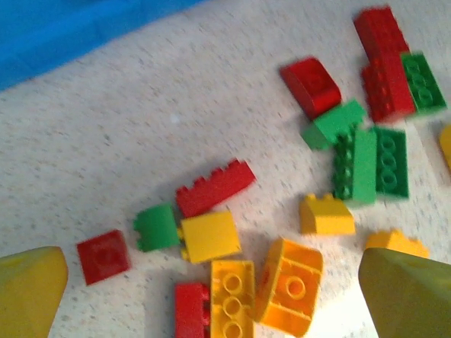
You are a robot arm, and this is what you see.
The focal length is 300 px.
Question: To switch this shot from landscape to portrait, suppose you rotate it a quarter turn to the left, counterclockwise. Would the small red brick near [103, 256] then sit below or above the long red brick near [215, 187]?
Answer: below

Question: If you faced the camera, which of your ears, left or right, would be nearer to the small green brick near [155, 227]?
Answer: right

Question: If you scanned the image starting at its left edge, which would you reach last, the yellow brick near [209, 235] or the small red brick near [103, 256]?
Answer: the yellow brick

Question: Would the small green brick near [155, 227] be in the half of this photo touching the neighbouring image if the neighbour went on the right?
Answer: no

